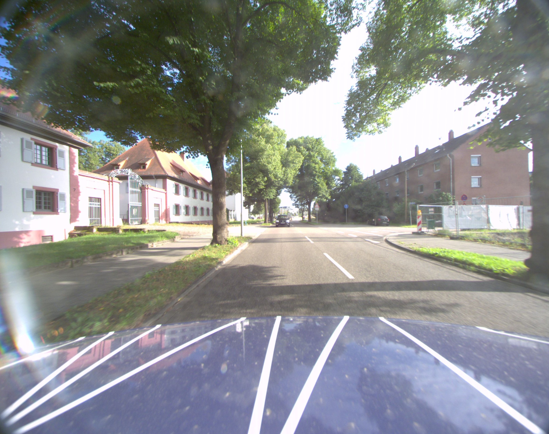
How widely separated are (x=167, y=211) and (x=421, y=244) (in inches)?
1079

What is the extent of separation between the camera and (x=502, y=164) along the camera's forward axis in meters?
24.9

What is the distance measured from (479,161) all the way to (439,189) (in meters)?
6.08

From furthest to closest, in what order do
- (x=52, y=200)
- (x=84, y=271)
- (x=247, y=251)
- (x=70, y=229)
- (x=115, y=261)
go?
(x=70, y=229)
(x=52, y=200)
(x=247, y=251)
(x=115, y=261)
(x=84, y=271)

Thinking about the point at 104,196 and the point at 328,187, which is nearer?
the point at 104,196

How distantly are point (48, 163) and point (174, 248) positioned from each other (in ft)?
39.7

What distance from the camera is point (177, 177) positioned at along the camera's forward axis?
28.6m

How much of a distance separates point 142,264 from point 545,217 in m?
10.4

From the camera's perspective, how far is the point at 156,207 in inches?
1014

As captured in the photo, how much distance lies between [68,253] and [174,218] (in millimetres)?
21497

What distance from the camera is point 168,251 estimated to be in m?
9.10

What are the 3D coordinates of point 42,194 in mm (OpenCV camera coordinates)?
(-16341, -1598, 14568)

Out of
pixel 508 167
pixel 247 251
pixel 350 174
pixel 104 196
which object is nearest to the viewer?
pixel 247 251

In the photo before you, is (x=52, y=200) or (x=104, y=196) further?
(x=104, y=196)

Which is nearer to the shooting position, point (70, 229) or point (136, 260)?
point (136, 260)

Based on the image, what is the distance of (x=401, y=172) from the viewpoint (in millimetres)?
36381

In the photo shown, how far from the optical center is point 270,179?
31.5 meters

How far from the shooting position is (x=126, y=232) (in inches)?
579

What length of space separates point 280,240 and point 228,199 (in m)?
57.7

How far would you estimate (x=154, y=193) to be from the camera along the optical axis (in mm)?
24420

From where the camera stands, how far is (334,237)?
45.4ft

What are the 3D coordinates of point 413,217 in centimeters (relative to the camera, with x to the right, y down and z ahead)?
(1794, 10, 2522)

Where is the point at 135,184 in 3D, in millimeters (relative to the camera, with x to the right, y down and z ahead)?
(-18688, -4406, 27488)
